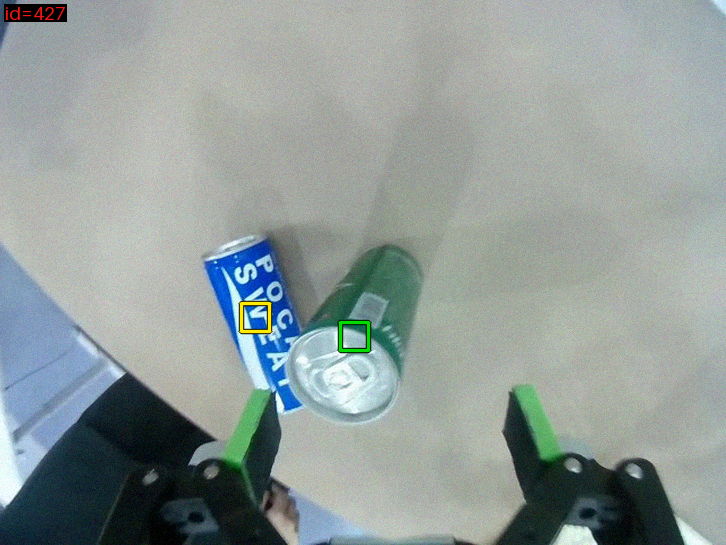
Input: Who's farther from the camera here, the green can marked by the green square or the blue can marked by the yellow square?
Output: blue can
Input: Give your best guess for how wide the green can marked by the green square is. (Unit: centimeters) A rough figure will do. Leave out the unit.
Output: 5
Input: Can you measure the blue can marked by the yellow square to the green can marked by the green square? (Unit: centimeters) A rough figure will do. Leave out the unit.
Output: 13
